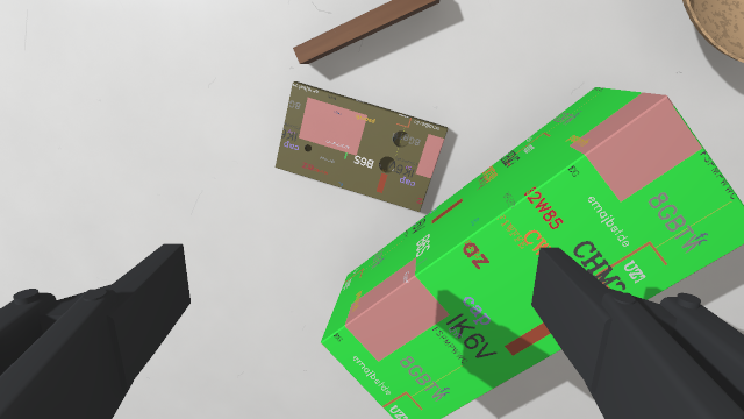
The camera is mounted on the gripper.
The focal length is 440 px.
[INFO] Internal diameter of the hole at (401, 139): 0.5 in
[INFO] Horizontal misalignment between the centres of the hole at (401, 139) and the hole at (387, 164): 0.8 in
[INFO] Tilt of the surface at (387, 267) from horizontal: 90 deg
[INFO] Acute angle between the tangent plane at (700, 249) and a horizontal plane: 0 deg
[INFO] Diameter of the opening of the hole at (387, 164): 0.5 in
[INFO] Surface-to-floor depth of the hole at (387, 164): 0.3 in
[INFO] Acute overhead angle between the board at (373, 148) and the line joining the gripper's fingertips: 15 deg
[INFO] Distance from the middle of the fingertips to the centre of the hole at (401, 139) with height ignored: 0.6 in
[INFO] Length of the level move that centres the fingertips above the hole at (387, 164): 0.4 in
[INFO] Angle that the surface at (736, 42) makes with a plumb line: 44 deg
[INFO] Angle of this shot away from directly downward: 19 deg
